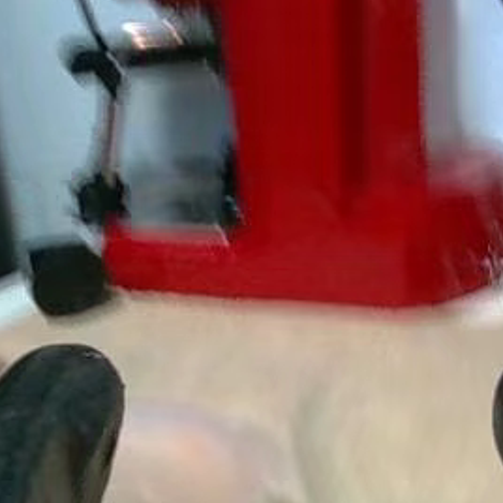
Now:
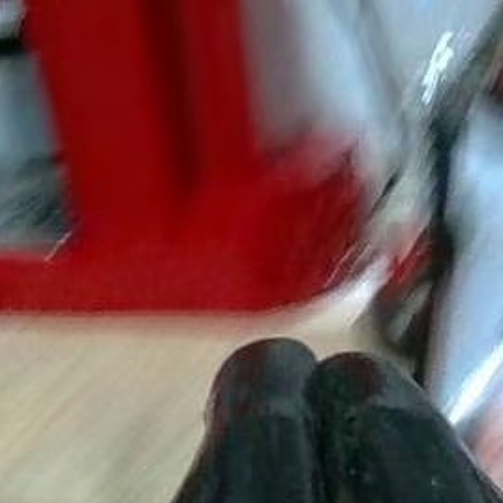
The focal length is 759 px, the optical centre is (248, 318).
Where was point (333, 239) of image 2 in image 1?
[487, 248]
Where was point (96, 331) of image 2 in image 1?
[256, 315]
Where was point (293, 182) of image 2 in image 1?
[453, 191]
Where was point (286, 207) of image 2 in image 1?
[448, 212]
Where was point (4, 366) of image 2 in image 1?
[173, 338]
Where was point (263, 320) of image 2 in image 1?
[420, 313]
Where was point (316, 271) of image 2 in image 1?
[469, 276]
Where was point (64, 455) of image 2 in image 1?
[245, 409]
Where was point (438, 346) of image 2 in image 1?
out of view
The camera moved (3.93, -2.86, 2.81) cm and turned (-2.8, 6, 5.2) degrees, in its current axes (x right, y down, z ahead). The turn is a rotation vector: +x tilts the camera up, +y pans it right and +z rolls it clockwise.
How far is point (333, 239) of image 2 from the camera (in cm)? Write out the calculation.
In image 1: (487, 248)
Lens distortion: small
With the camera's turn undone = (487, 248) rotated by (2.8, -6, -5.2) degrees = (395, 195)
Parallax in x = 395 - 333 = 62 px
Pixels from centre = 395 - 248 = 147 px
Depth = (focal length × move right - pixels from centre × move ahead) / parallax = (759 × 3.93 - 147 × 2.81) / 62 = (2982.87 - 413.07) / 62 = 2569.8 / 62 = 41.4 cm
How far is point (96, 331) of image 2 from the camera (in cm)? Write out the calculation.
In image 1: (256, 315)
Lens distortion: small
With the camera's turn undone = (256, 315) rotated by (2.8, -6, -5.2) degrees = (174, 281)
Parallax in x = 174 - 96 = 78 px
Pixels from centre = 174 - 248 = -74 px
Depth = (focal length × move right - pixels from centre × move ahead) / parallax = (759 × 3.93 - (-74) × 2.81) / 78 = (2982.87 - (-207.94)) / 78 = 3190.81 / 78 = 40.9 cm
